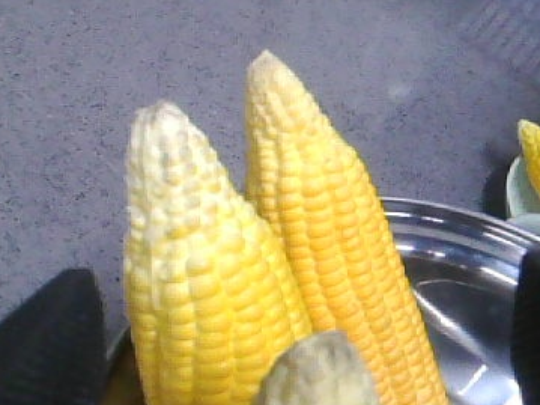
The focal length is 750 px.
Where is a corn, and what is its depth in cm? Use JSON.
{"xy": [214, 304], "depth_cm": 16.8}
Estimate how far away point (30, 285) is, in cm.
35.8
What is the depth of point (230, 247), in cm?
17.0
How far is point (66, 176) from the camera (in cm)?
41.7
